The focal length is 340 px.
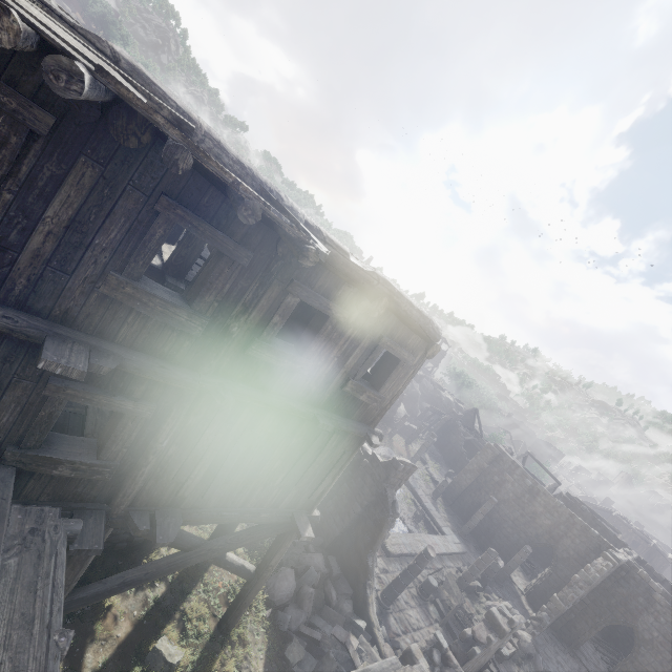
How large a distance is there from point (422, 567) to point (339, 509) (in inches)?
168

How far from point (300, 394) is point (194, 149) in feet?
15.1

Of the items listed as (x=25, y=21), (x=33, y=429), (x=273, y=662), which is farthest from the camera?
(x=273, y=662)

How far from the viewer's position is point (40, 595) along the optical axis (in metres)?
3.22

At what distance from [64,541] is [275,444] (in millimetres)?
3503

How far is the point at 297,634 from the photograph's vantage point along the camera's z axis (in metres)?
10.7

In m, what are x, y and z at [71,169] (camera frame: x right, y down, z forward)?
(-2.75, -1.74, 3.50)

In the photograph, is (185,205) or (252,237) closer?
(185,205)

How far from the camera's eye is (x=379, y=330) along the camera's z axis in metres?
6.76

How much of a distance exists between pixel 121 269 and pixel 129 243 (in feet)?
1.14

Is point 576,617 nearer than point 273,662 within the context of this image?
No

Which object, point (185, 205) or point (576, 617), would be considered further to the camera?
point (576, 617)

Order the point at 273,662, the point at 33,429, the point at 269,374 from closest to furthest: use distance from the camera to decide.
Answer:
1. the point at 33,429
2. the point at 269,374
3. the point at 273,662

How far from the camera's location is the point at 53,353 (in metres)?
3.71

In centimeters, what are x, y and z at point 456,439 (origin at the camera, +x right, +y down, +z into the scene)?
(1499, 1290, 4191)

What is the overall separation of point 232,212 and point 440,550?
24.0m

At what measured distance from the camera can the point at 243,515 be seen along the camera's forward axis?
23.9ft

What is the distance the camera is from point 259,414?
6.22 metres

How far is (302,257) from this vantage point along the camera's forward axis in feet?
12.2

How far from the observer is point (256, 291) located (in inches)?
201

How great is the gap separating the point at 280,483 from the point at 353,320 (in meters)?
4.09

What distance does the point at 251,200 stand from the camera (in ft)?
10.7

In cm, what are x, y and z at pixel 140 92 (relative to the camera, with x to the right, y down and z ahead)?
(-184, -229, 316)
